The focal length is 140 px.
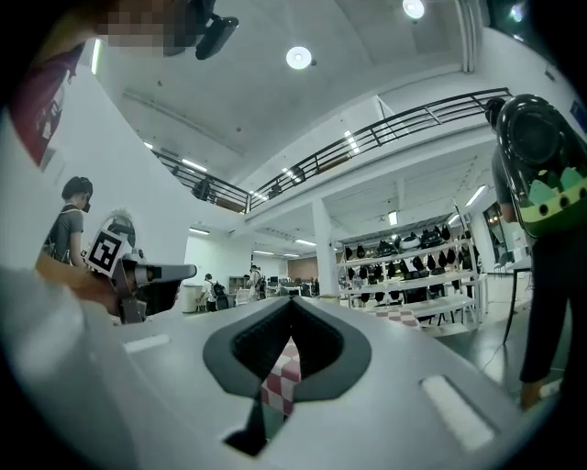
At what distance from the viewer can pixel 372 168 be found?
1942 mm

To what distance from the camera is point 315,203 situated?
2.526m

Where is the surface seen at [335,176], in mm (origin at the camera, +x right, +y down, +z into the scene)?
(728, -982, 2308)

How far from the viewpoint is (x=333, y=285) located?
1.954 metres

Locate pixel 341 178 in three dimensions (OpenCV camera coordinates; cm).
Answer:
(83.4, -93.9, 227.4)

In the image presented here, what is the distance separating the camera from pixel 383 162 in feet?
6.023

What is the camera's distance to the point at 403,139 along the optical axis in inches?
62.30

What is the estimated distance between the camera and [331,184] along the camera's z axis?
93.96 inches

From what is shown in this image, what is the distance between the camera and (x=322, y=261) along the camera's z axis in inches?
83.98

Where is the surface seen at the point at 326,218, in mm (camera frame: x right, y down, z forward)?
(557, -224, 2384)

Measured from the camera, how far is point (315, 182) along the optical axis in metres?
2.523

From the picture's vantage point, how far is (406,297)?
1.869 metres
